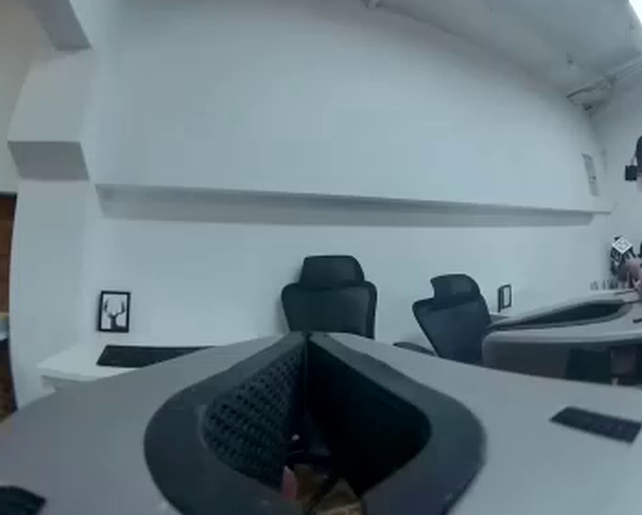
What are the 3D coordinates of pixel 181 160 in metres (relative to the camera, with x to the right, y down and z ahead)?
(-0.681, -0.449, 1.188)

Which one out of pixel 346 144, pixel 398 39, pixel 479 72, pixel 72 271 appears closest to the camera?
pixel 72 271

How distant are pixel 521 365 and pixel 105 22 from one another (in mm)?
1923

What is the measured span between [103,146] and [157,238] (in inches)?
21.22

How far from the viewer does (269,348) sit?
0.10m

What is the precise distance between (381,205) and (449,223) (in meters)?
0.59

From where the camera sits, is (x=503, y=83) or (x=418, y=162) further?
(x=503, y=83)

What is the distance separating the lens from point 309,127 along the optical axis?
142.1 centimetres

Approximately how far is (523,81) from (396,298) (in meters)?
2.84

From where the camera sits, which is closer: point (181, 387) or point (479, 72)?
point (181, 387)

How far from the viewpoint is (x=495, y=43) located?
1998 millimetres

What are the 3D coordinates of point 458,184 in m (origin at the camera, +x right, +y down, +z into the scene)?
(0.971, -0.476, 1.790)

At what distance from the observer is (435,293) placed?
4.772ft

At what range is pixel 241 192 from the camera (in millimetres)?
1337

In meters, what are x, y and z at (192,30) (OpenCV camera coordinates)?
(-0.761, -1.304, 1.176)

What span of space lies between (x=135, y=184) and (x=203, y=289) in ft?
2.04

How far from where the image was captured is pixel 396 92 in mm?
1646

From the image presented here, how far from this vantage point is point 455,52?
6.305 ft

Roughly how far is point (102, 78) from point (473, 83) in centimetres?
274.4

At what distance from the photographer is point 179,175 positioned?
118.7cm

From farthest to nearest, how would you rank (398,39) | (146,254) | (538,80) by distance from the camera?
(538,80) → (398,39) → (146,254)

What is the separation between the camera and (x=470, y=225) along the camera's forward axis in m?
2.02

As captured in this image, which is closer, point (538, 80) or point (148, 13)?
point (148, 13)
